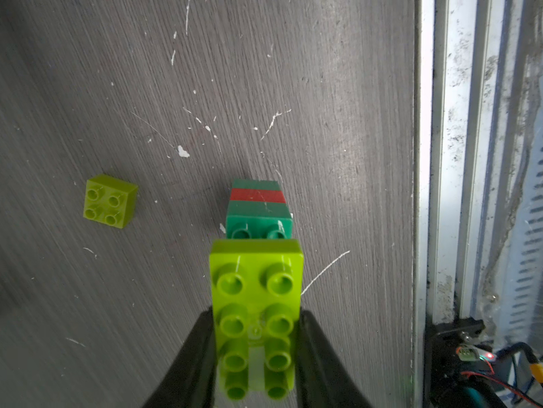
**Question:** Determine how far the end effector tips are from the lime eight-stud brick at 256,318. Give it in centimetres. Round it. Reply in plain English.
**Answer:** Distance from the claw tips to the lime eight-stud brick at 256,318 is estimated at 2 centimetres.

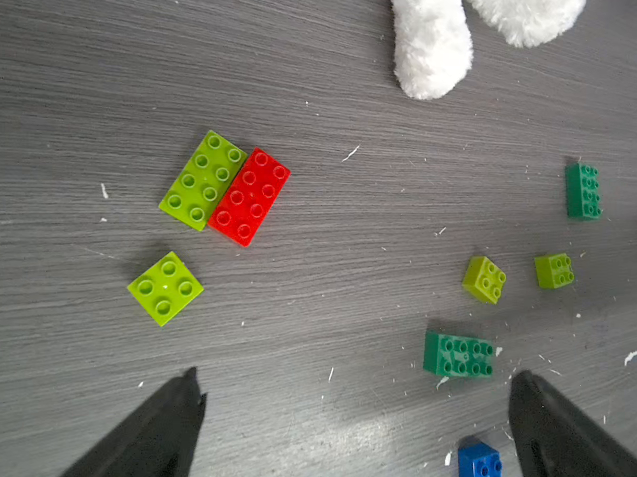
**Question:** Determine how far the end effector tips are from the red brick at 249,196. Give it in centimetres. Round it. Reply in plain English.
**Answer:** Distance from the claw tips to the red brick at 249,196 is estimated at 18 centimetres.

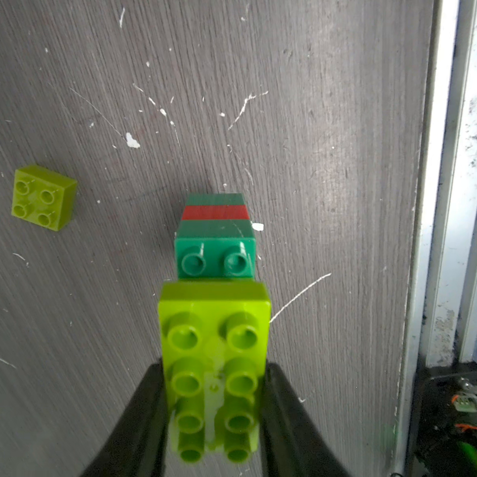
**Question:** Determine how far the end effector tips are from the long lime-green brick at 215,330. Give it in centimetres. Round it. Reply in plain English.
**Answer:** Distance from the claw tips to the long lime-green brick at 215,330 is estimated at 3 centimetres.

